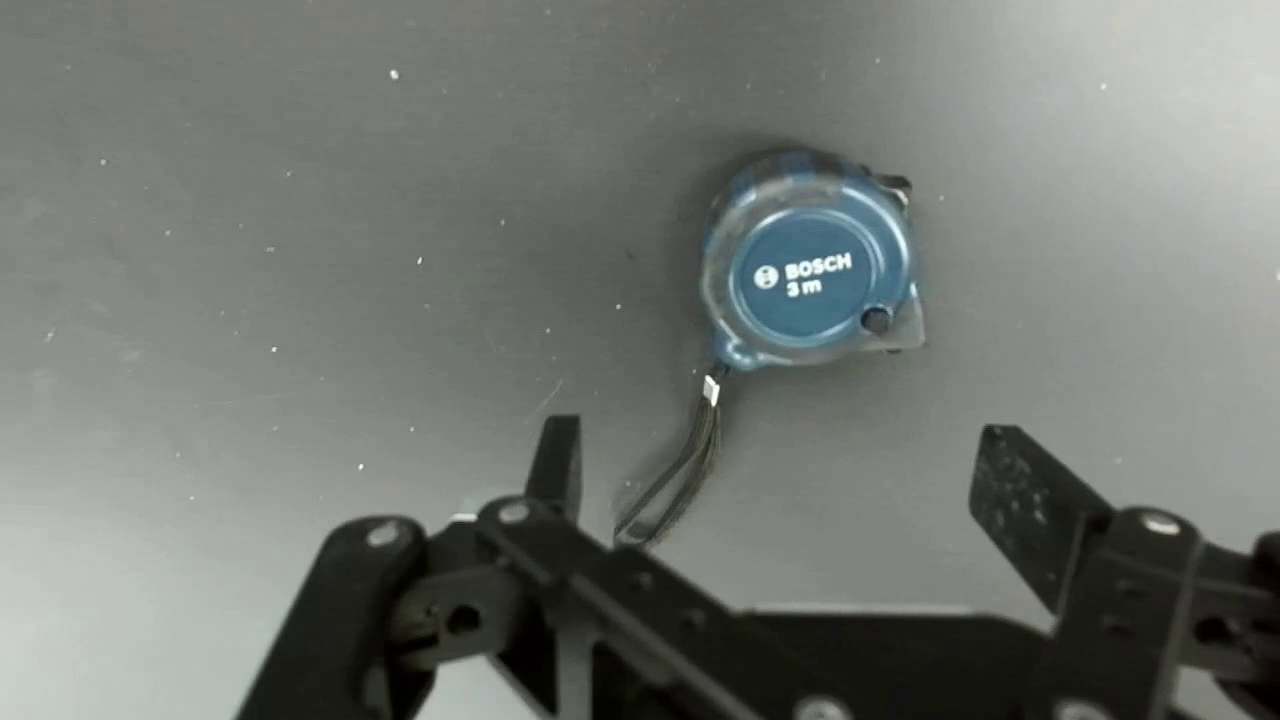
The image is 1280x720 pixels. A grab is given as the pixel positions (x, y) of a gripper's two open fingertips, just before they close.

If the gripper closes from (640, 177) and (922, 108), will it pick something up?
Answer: No

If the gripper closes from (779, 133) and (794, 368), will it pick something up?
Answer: Yes

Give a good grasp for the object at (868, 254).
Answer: [[675, 296], [939, 234]]

